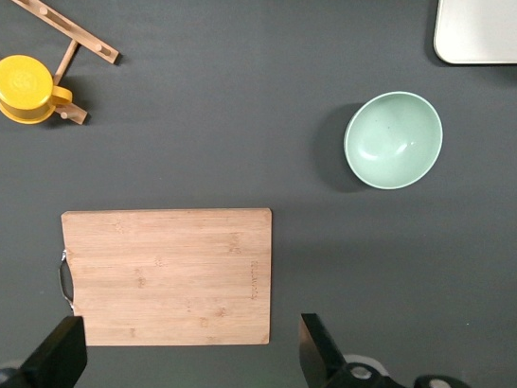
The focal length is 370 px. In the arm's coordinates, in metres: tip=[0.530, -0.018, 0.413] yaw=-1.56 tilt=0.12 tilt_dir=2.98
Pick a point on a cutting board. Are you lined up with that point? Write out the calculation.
Cutting board: pixel (168, 275)
Going straight down, the gripper lands at: (215, 184)
Offset right in the image ~ -0.080 m
Offset up in the image ~ -0.147 m
Image right, in the arm's axes = (cos(yaw), sin(yaw)) = (cos(-1.56), sin(-1.56)) = (0.011, -1.000)
Image up, in the arm's axes = (-sin(yaw), cos(yaw)) = (1.000, 0.011)
Move = offset right * image right + offset up * image up = -0.080 * (0.011, -1.000) + (-0.147) * (1.000, 0.011) = (-0.148, 0.078) m
New position = tip + move = (0.530, -0.018) + (-0.148, 0.078) = (0.382, 0.060) m
Length of the move = sqrt((-0.148)**2 + 0.078**2) = 0.167 m
Lined up (within 0.02 m)? 0.167 >= 0.02, so no
